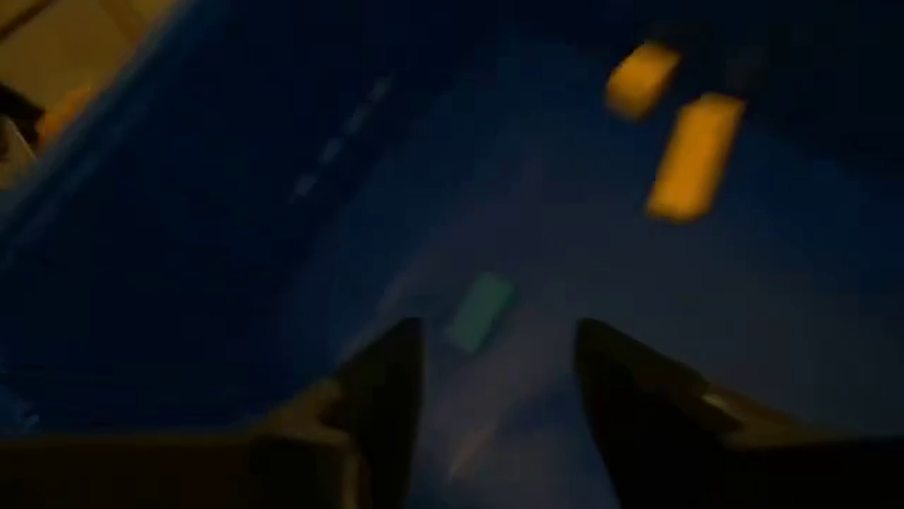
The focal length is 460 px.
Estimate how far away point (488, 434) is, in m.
0.315
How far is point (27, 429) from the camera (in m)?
0.198
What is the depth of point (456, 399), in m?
0.326
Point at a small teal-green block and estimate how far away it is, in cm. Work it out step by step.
Position in the image: (480, 311)
Endpoints: (459, 349), (500, 277)
Apparent span = sqrt((500 - 459)^2 + (349 - 277)^2) = 83 px
True span: about 6.2 cm
Distance from the camera = focal length * true span / apparent span = 460 * 6.2 / 83 = 34.4 cm
